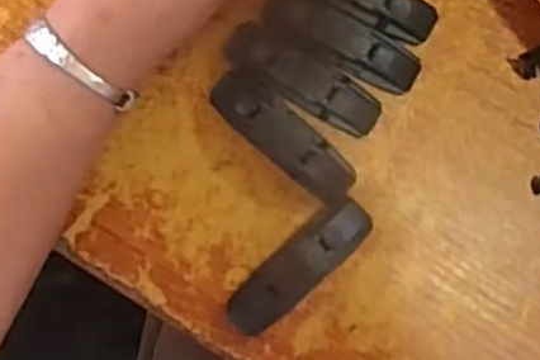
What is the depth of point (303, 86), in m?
0.364
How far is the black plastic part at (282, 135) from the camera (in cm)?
37.2
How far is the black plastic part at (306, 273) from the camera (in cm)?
36.6
